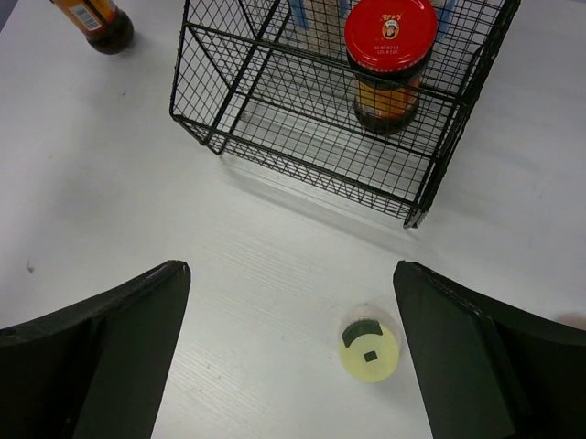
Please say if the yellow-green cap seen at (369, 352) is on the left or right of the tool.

right

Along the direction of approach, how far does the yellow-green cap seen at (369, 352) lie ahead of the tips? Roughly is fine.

about 0.02m

